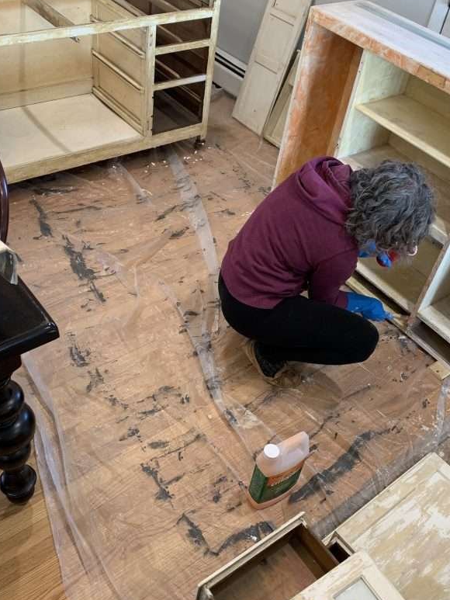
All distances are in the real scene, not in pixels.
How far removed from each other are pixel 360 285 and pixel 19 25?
81.1 inches

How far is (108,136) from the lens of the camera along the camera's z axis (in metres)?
2.87

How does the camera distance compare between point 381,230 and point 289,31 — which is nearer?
point 381,230

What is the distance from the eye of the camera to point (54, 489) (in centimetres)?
170

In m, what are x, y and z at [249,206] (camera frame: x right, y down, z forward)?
(0.12, -0.45, 2.84)

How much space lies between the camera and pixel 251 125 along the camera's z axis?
342 cm

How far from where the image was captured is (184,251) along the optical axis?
2.54 meters

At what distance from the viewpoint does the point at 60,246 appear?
2467 mm

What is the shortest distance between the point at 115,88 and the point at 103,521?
7.32 feet

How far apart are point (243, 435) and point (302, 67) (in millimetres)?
1407

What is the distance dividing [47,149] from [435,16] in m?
1.78

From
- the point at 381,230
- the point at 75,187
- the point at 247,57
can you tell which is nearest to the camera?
the point at 381,230

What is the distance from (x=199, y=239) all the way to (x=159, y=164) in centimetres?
64

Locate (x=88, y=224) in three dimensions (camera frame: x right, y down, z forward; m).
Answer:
(-0.60, -0.33, 2.60)

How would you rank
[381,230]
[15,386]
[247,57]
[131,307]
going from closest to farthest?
[15,386]
[381,230]
[131,307]
[247,57]

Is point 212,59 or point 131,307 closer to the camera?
point 131,307

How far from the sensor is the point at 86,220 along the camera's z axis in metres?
2.62

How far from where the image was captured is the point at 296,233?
1.78m

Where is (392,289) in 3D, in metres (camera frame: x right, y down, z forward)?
(0.68, -0.04, 2.44)

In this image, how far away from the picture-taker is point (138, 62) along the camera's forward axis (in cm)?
279

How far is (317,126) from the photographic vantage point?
258cm

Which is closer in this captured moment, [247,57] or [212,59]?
[212,59]

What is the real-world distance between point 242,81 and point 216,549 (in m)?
2.75
